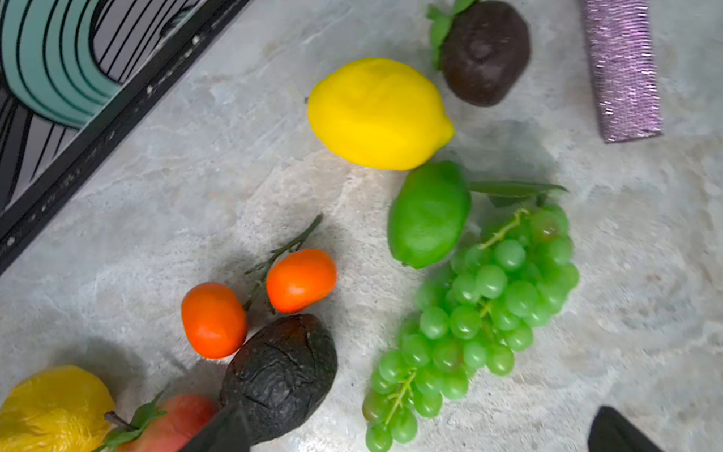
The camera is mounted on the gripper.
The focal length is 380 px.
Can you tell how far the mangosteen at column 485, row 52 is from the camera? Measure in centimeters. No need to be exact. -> Maybe 21 centimeters.
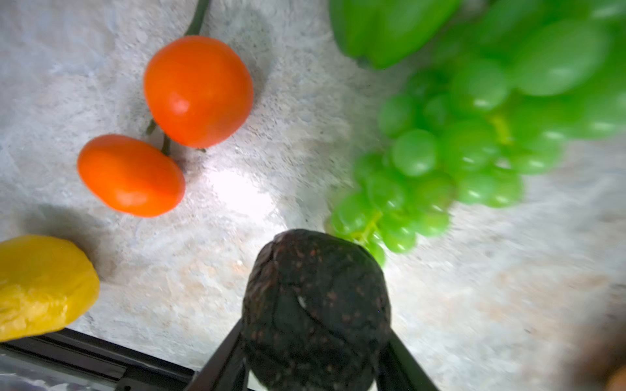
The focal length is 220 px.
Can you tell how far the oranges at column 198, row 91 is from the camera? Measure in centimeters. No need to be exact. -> Maybe 8 centimeters.
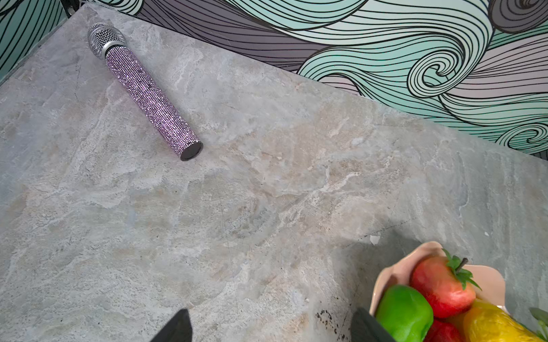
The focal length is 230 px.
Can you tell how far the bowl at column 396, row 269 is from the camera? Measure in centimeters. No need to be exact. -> Maybe 27 centimeters.
